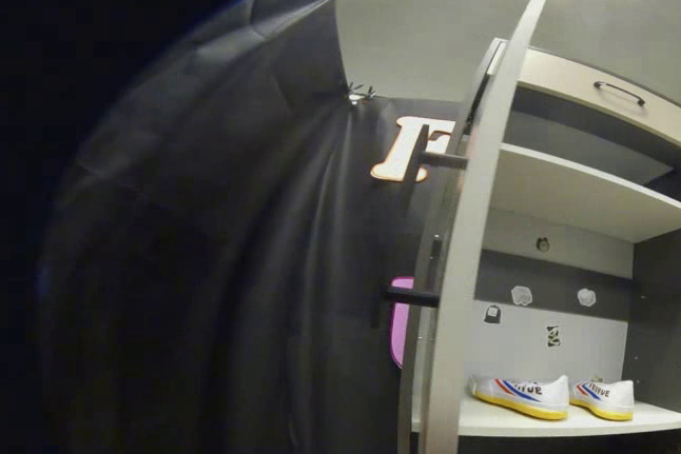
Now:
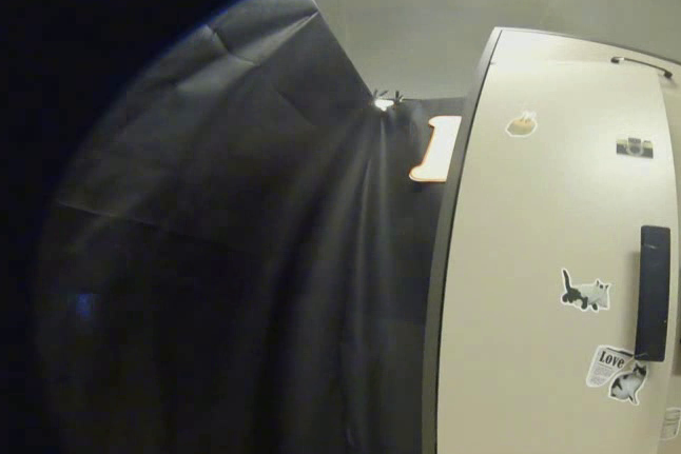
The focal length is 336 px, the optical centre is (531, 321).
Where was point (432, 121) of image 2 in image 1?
[400, 120]
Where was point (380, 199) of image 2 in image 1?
[337, 193]
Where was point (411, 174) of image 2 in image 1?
[372, 170]
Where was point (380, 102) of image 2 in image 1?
[352, 96]
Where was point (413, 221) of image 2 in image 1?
[368, 218]
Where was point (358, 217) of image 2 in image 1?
[315, 209]
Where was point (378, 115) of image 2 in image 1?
[348, 108]
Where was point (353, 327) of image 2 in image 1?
[300, 321]
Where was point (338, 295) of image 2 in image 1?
[288, 287]
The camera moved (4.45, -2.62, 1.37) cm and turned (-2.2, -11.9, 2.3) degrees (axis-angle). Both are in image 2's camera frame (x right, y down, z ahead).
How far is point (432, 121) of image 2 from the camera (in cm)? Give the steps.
In image 1: (400, 120)
Lens distortion: too large to triangulate
Depth ≈ 88.0 cm
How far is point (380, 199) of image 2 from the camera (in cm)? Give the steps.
In image 1: (337, 193)
Lens distortion: too large to triangulate
Depth ≈ 85.4 cm
